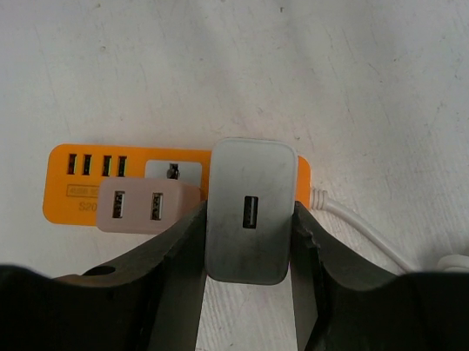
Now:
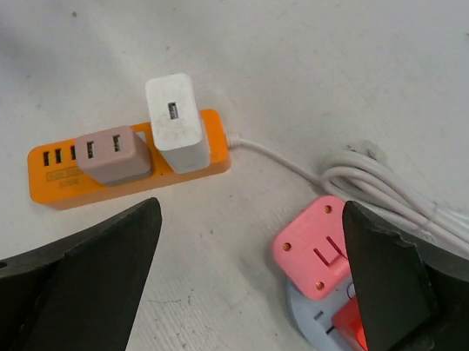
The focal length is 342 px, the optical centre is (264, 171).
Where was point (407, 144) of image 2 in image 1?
out of view
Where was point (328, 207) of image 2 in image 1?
hidden
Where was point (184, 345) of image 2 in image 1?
out of view
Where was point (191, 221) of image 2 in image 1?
hidden
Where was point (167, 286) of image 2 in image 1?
[203, 330]
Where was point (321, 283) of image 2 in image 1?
out of view
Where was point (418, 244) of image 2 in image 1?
on the gripper
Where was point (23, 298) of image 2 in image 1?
on the gripper
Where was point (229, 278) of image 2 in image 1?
[280, 346]
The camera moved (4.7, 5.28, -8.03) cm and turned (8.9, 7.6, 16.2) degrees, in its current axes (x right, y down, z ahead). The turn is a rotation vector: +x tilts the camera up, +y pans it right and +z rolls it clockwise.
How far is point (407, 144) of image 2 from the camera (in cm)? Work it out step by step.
Match in image 1: out of view, so can't triangulate
Depth by eye ≈ 31.4 cm
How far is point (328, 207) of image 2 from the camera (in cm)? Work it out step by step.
Match in image 1: hidden, so can't triangulate
Depth by eye ≈ 24.6 cm
